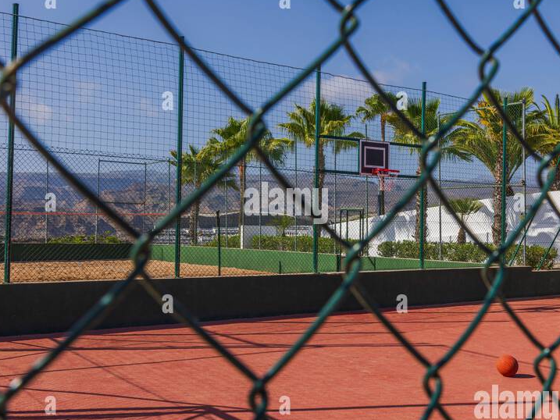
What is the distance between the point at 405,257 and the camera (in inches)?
860

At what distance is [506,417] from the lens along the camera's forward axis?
18.3 ft

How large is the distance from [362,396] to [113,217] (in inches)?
223

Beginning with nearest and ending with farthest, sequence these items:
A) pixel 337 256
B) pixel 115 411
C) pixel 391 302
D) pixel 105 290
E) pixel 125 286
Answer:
pixel 125 286 < pixel 115 411 < pixel 105 290 < pixel 391 302 < pixel 337 256

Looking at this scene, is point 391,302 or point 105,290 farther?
point 391,302

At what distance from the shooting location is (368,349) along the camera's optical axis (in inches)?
345

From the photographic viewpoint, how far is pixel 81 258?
21882 mm

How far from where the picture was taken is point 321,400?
6.01m

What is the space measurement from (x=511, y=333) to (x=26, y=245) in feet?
55.0

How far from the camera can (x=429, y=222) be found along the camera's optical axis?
95.4 feet

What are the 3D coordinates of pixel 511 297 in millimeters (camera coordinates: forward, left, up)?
(15011, -4945, -1859)

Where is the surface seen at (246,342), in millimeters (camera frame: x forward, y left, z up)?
(9507, 454, -1788)

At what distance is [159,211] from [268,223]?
23.6ft

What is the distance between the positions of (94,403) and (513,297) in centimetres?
1129

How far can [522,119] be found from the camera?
1569 cm

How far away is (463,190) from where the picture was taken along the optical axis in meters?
20.3

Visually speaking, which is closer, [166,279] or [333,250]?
[166,279]

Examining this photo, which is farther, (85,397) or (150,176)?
(150,176)

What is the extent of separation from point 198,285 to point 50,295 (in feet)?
7.86

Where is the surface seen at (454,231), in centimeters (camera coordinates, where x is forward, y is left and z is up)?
(2762, -680, -85)

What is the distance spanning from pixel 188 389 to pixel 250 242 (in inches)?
655

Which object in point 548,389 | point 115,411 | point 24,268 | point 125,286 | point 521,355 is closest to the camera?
point 125,286

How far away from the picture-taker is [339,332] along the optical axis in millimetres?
10293
